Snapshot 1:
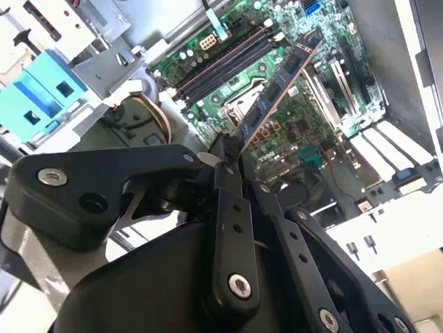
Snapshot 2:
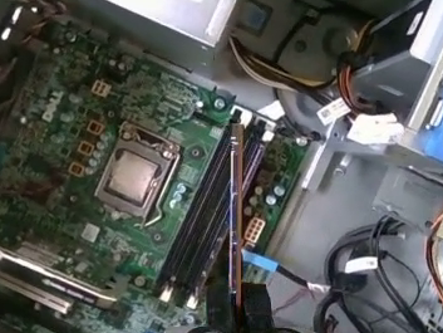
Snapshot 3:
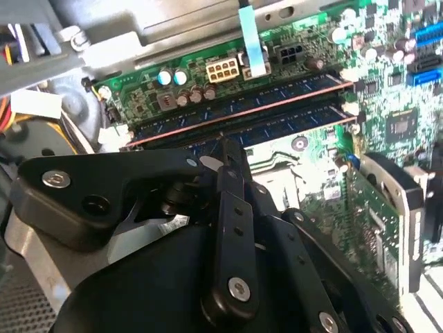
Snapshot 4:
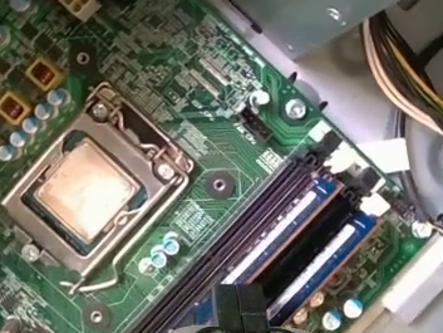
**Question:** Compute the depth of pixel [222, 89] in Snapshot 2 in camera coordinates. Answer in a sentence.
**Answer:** It's roughly 0.41 m from the lens.

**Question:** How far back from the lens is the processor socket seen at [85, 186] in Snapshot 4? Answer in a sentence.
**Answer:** The camera is 0.19 m from the processor socket seen at [85, 186] in Snapshot 4.

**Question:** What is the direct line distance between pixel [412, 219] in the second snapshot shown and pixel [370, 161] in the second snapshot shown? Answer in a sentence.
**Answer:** The distance is about 0.07 m.

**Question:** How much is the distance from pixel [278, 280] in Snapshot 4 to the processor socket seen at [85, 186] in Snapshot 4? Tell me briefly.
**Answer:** About 0.08 m apart.

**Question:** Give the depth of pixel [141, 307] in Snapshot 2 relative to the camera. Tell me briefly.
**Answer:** Approximately 0.41 m.

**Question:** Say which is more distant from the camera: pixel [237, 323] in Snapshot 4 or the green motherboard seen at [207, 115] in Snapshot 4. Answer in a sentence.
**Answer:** The green motherboard seen at [207, 115] in Snapshot 4 is deeper.

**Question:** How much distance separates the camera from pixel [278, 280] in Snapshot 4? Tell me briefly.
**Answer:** Looks like 0.19 m.

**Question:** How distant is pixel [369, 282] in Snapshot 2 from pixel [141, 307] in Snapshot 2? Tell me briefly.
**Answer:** About 0.19 m, straight-line.

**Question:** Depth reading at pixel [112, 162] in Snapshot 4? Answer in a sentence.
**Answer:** I'd estimate 0.20 m.

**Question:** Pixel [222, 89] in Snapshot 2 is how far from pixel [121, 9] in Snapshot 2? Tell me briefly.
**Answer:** Somewhere around 0.15 m.

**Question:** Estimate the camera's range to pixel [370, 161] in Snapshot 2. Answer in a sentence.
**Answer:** It's roughly 0.42 m from the lens.

